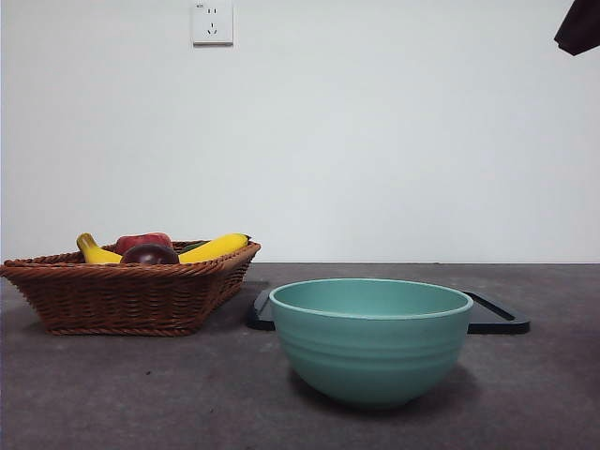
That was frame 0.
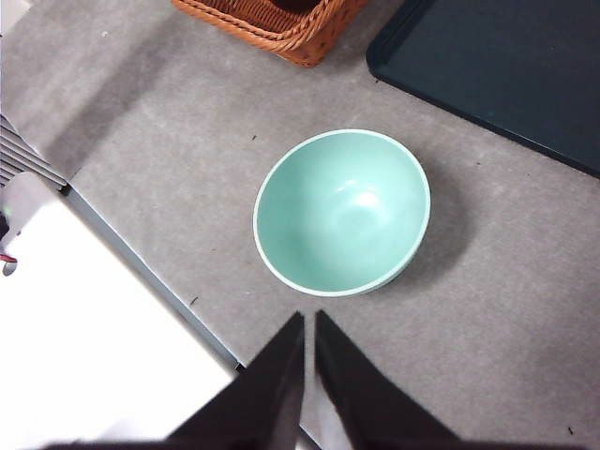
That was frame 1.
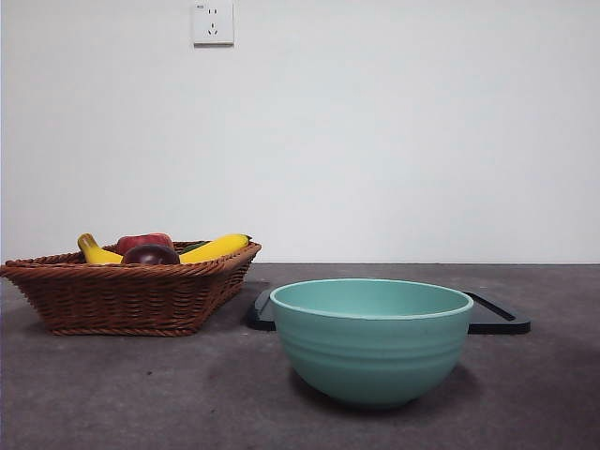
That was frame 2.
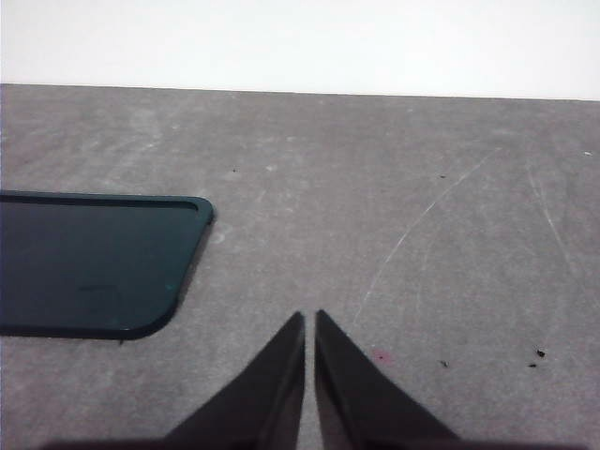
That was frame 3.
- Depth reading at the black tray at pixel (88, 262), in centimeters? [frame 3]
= 31.6
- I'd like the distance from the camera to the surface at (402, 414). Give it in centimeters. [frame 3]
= 7.2
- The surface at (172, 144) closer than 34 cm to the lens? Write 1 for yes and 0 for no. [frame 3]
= 0
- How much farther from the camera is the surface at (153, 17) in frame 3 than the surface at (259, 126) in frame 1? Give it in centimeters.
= 22.9
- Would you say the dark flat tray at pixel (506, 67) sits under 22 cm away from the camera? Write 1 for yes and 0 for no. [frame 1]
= 0
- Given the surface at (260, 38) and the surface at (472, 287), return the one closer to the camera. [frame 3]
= surface at (472, 287)
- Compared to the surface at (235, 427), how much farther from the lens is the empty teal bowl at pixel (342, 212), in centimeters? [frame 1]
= 26.5
